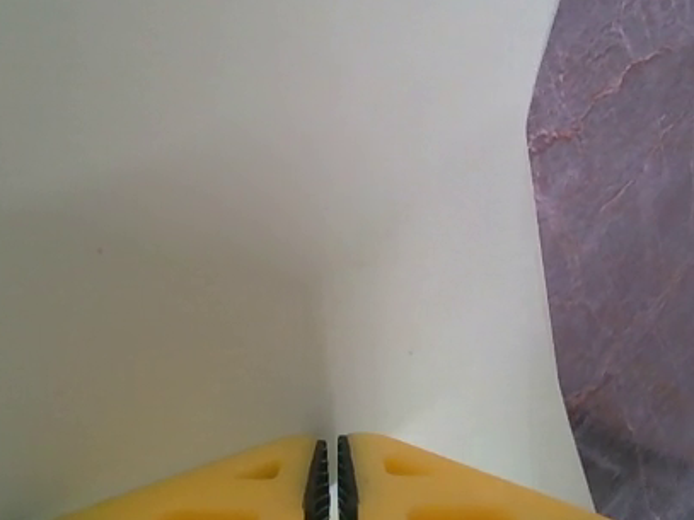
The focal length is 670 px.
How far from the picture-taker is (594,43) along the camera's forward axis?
0.368 feet

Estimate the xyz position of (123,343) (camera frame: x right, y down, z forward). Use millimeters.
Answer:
(-25, 9, 74)

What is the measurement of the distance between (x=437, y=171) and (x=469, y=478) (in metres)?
0.04

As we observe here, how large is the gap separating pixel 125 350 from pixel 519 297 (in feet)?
0.22

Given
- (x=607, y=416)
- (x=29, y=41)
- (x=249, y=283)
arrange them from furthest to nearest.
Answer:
(x=607, y=416) → (x=249, y=283) → (x=29, y=41)

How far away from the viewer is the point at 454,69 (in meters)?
0.09

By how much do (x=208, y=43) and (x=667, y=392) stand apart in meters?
0.14

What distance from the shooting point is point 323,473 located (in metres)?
0.09

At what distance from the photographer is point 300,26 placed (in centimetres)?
7.8

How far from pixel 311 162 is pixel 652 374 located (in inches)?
4.15

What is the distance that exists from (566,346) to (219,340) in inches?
2.89

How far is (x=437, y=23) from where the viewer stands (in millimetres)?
90

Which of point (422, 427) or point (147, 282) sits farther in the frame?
point (422, 427)

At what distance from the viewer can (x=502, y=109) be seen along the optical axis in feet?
0.34

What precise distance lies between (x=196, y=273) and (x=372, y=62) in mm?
35

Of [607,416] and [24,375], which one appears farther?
[607,416]

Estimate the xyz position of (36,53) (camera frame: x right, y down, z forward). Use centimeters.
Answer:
(-3.0, -2.0, 6.1)

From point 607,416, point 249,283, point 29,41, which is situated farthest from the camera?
point 607,416

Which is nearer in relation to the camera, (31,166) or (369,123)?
(31,166)

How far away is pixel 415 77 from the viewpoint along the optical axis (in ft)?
0.30

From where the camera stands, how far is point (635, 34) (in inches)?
4.68

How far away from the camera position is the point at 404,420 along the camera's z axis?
10.6 cm

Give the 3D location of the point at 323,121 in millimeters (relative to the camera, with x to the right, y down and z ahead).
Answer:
(-3, -17, 83)
